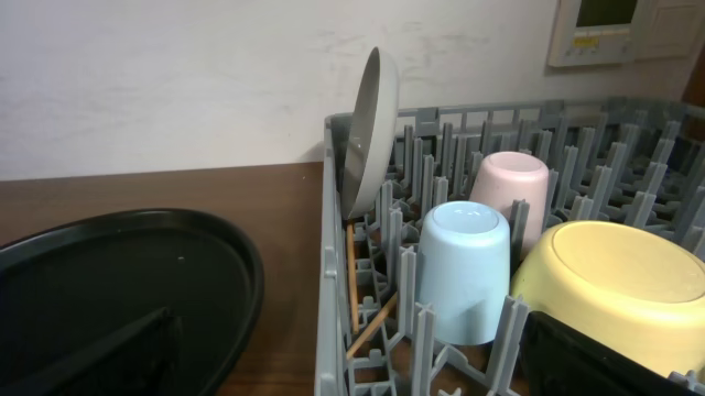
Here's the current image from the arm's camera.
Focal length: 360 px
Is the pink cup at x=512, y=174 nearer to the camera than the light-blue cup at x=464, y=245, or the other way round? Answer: light-blue cup
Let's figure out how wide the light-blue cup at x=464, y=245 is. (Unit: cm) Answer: 6.1
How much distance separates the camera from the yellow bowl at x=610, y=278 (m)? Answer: 0.207
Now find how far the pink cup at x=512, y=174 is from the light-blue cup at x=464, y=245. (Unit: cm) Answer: 11.8
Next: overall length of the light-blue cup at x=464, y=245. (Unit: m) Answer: 0.101
